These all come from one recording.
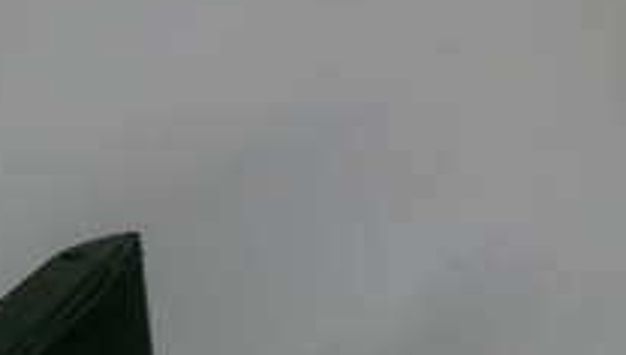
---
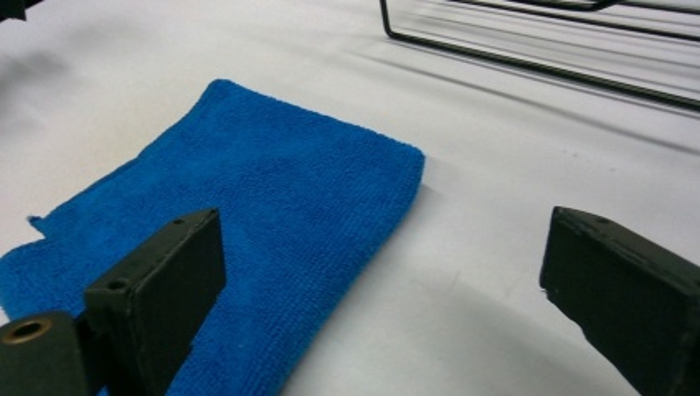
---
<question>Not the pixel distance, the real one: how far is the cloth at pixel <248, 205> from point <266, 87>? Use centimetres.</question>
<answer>A string stretched from the cloth at pixel <248, 205> to point <266, 87> would measure 11.2 cm.</answer>
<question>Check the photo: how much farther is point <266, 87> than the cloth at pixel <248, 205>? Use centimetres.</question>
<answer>The depth gap between the cloth at pixel <248, 205> and the farther point <266, 87> is 7.9 cm.</answer>
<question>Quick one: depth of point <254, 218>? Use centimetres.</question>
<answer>The estimated depth of point <254, 218> from the camera is 16.0 cm.</answer>
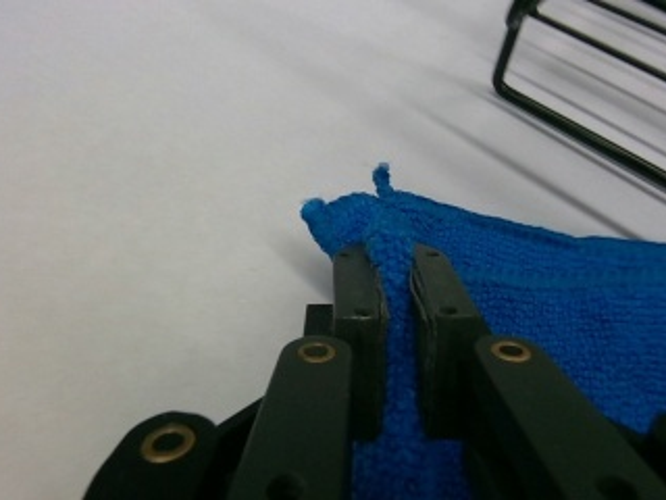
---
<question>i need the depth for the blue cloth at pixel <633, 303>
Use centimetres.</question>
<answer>From the viewpoint of this photo, the blue cloth at pixel <633, 303> is 10.6 cm away.</answer>
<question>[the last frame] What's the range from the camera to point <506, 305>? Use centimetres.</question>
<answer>Point <506, 305> lies at roughly 10.5 cm from the camera.</answer>
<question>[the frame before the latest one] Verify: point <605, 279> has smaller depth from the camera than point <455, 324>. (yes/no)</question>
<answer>yes</answer>
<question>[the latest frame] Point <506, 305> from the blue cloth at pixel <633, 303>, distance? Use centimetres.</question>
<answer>Point <506, 305> and the blue cloth at pixel <633, 303> sit about 3.2 cm from each other.</answer>
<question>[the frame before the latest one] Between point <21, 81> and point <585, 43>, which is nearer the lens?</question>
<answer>Point <585, 43> and point <21, 81> differ in depth, and the closer of them is point <585, 43>.</answer>
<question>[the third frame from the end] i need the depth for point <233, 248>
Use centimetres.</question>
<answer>The camera sees point <233, 248> at a depth of 16.5 cm.</answer>
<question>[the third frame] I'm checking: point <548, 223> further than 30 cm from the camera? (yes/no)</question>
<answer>no</answer>
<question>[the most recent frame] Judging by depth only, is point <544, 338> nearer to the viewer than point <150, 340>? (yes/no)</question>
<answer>yes</answer>
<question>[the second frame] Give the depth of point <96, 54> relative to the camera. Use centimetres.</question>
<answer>Point <96, 54> has a depth from the camera of 33.4 cm.</answer>
